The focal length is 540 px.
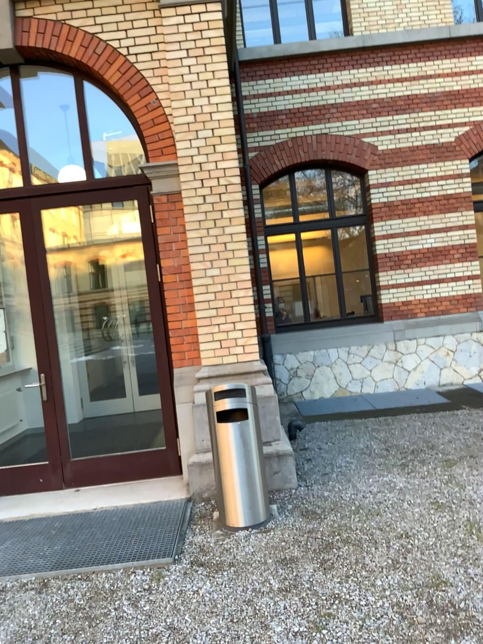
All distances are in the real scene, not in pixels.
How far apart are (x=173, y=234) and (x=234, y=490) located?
2.26 meters

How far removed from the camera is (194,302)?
4711mm

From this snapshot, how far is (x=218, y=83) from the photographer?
459 cm

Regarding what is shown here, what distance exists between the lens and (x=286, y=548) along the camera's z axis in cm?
342

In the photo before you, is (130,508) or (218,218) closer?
(130,508)

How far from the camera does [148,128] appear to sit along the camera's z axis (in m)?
4.78

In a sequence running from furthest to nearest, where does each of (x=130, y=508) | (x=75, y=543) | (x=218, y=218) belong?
1. (x=218, y=218)
2. (x=130, y=508)
3. (x=75, y=543)

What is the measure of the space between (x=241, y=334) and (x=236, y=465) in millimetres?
1229

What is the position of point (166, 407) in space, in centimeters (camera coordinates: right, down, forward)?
(-69, 86, 500)

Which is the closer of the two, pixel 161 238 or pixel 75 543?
pixel 75 543

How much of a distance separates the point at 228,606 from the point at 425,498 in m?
1.79

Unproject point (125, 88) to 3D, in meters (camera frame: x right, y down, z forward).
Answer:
(-1.02, -2.01, 4.77)

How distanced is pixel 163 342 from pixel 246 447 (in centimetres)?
146

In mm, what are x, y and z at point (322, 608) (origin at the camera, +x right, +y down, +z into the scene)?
(417, 1501, 2746)

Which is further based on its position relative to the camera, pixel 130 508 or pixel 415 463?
pixel 415 463

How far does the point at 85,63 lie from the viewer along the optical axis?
15.4 feet

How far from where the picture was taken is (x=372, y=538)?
135 inches

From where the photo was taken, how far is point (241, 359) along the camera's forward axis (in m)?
4.66

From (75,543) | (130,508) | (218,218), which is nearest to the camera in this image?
(75,543)

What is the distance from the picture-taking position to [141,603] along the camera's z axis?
9.78 ft

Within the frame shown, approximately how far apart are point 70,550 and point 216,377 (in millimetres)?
1725

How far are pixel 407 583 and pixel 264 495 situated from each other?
52.9 inches

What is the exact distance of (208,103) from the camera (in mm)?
4598
